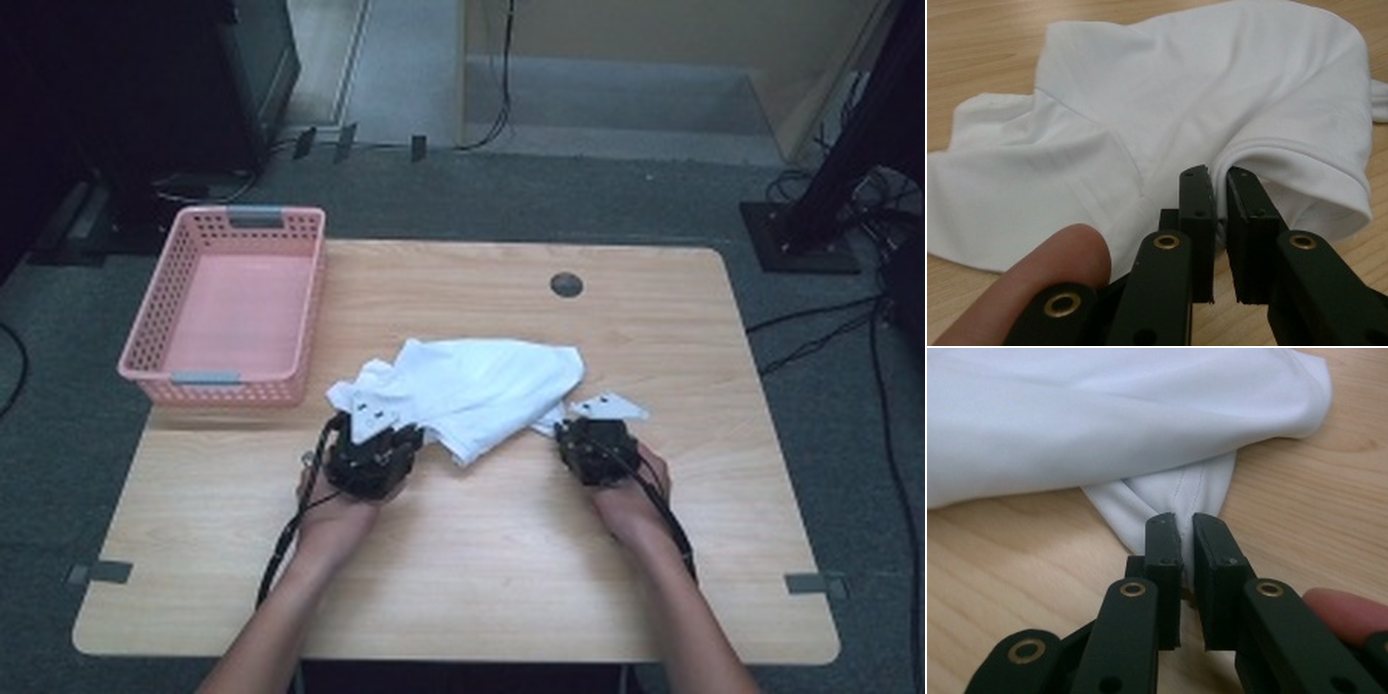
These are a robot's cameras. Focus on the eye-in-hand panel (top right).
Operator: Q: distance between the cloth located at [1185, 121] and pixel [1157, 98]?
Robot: Looks like 2.5 centimeters.
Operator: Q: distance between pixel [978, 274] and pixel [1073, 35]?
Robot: Looks like 14.7 centimeters.
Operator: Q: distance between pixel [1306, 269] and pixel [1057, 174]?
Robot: Looks like 12.5 centimeters.
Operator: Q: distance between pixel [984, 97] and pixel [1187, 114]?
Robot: Looks like 11.5 centimeters.
